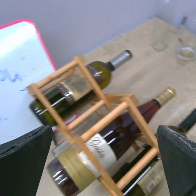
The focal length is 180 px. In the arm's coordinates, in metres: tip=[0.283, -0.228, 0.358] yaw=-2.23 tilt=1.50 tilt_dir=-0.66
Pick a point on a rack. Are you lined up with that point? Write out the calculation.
Rack: pixel (117, 112)
Spot straight below the gripper: (117, 182)
Gap right in the image ≈ 0.005 m
Gap up in the image ≈ 0.088 m
Image right, in the arm's axes = (cos(yaw), sin(yaw)) = (cos(-2.23), sin(-2.23)) = (-0.612, -0.790)
Image up, in the arm's axes = (-sin(yaw), cos(yaw)) = (0.790, -0.612)
Move = gap right · image right + gap up · image up = 0.005 · (-0.612, -0.790) + 0.088 · (0.790, -0.612) = (0.066, -0.058) m
Target = tip + move = (0.283, -0.228) + (0.066, -0.058) = (0.349, -0.286) m
Distance to move = √(0.066² + (-0.058)²) = 0.088 m
Lined up (within 0.02 m)? 0.088 ≥ 0.02, so no
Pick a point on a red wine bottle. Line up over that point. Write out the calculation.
Red wine bottle: pixel (100, 151)
Spot straight below the gripper: (117, 182)
Gap right in the image ≈ -0.027 m
Gap up in the image ≈ 0.045 m
Image right, in the arm's axes = (cos(yaw), sin(yaw)) = (cos(-2.23), sin(-2.23)) = (-0.612, -0.790)
Image up, in the arm's axes = (-sin(yaw), cos(yaw)) = (0.790, -0.612)
Move = gap right · image right + gap up · image up = -0.027 · (-0.612, -0.790) + 0.045 · (0.790, -0.612) = (0.052, -0.006) m
Target = tip + move = (0.283, -0.228) + (0.052, -0.006) = (0.335, -0.234) m
Distance to move = √(0.052² + (-0.006)²) = 0.052 m
Lined up to begin with (within 0.02 m)? 0.052 ≥ 0.02, so no
